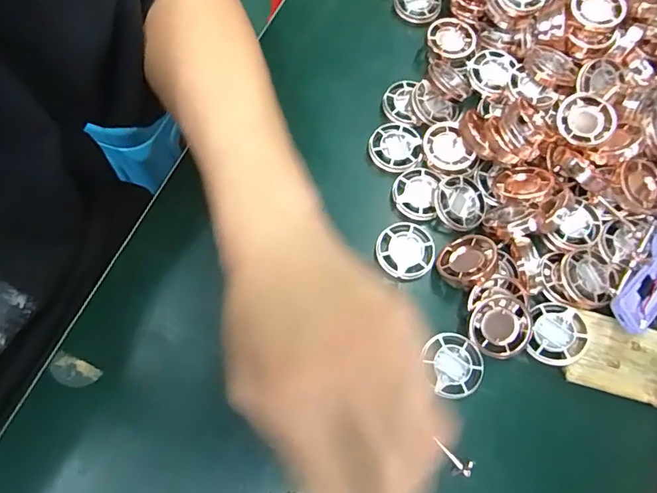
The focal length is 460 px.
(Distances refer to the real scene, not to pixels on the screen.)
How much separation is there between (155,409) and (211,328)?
6.2cm

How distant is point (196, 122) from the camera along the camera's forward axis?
26.6cm

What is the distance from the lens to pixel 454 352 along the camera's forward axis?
293 millimetres

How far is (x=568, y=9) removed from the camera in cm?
36.2

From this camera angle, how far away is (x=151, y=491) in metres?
0.276

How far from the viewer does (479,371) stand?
0.288 m

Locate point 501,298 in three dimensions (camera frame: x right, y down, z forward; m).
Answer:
(0.110, 0.033, 0.293)

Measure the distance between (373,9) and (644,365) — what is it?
13.44 inches

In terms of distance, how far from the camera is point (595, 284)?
30.1cm

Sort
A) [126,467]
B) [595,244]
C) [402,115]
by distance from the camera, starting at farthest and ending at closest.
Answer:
[402,115] → [595,244] → [126,467]

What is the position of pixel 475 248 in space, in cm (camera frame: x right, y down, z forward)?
(9.8, 0.1, 31.0)

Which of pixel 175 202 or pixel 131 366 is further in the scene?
pixel 175 202

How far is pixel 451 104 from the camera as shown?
358 millimetres

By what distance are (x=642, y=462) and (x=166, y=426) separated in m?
0.291

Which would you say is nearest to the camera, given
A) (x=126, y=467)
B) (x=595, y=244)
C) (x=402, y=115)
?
(x=126, y=467)

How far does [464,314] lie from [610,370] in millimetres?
93

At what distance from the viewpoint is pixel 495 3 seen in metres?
0.373

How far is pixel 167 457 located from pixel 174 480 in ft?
0.046

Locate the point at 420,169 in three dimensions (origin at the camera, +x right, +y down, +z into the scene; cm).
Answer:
(6.7, -5.6, 33.8)

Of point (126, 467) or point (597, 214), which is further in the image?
point (597, 214)

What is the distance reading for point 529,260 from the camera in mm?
288

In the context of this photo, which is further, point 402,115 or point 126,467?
point 402,115

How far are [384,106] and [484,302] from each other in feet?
0.550
